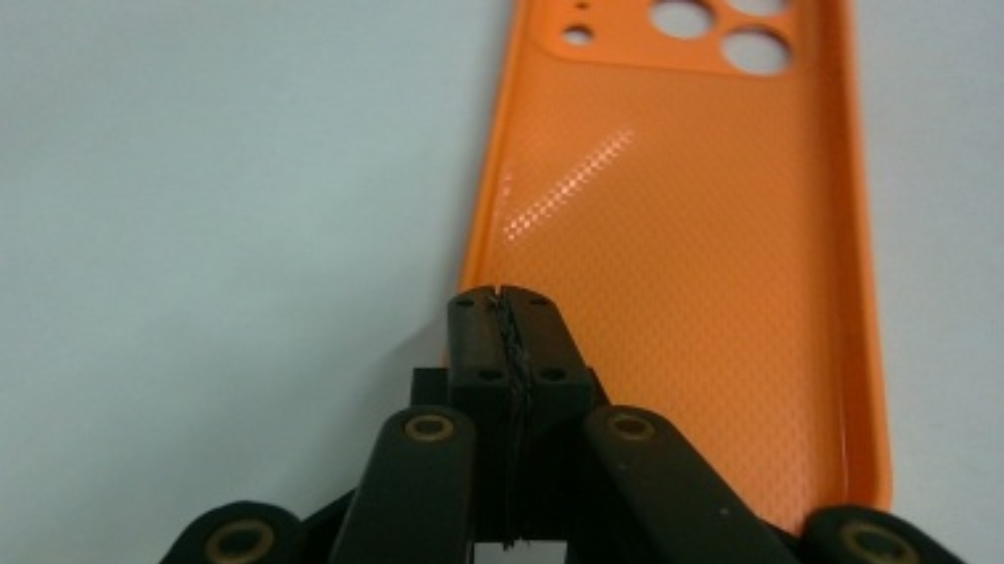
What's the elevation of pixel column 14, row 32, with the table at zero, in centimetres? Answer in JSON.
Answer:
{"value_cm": 0.0}
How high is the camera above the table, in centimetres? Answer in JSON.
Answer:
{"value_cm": 10.9}
